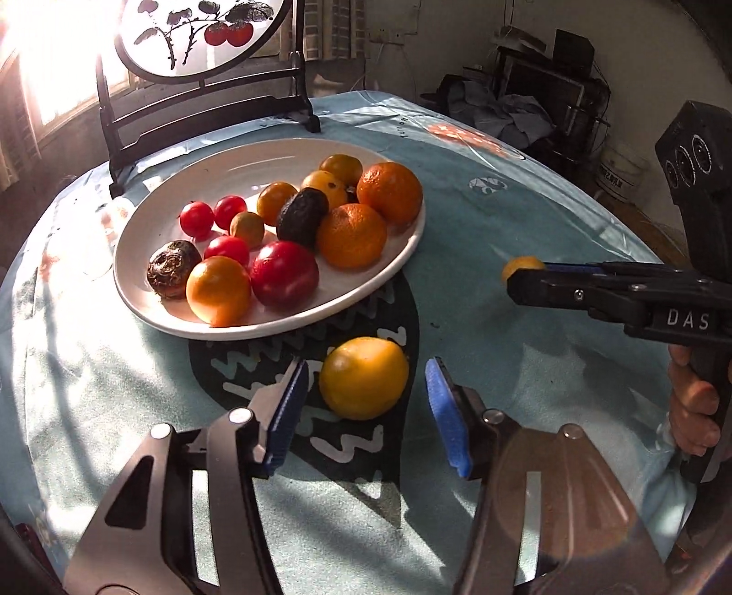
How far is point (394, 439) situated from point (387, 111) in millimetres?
547

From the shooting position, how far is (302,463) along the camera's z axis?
0.373 feet

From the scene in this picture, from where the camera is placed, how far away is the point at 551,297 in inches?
4.41

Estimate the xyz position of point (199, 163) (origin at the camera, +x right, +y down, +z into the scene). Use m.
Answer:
(-0.185, -0.141, 0.249)

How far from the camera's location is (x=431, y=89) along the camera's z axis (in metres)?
1.13

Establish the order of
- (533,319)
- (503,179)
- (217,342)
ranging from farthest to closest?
1. (503,179)
2. (533,319)
3. (217,342)

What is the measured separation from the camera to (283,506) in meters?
0.10

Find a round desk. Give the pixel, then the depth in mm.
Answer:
[525,219], 248 mm

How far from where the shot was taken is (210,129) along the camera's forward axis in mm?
364

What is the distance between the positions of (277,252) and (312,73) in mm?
1131

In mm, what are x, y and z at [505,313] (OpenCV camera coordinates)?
(97, 16, 179)

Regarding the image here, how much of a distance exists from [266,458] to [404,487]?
79 millimetres

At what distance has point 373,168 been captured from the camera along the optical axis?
179 mm

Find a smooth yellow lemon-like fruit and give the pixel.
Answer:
(363,377)

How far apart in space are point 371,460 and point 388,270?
9.8 cm

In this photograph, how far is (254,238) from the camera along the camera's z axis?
18.7cm

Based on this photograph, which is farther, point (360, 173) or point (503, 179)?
point (503, 179)

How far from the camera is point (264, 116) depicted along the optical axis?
15.91 inches

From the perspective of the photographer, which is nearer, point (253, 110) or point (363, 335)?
point (363, 335)
